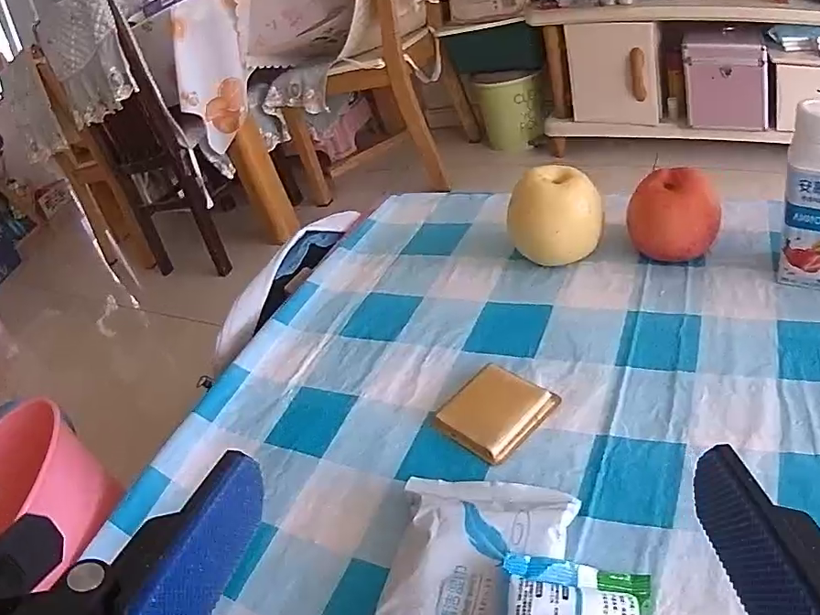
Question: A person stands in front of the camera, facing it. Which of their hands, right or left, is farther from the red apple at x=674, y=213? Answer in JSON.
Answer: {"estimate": "right"}

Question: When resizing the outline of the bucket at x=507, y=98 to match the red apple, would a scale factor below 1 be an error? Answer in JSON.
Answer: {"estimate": "no"}

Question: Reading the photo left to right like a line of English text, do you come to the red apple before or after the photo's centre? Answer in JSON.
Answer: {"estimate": "after"}

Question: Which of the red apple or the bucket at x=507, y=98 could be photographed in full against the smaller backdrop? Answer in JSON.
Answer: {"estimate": "the red apple"}

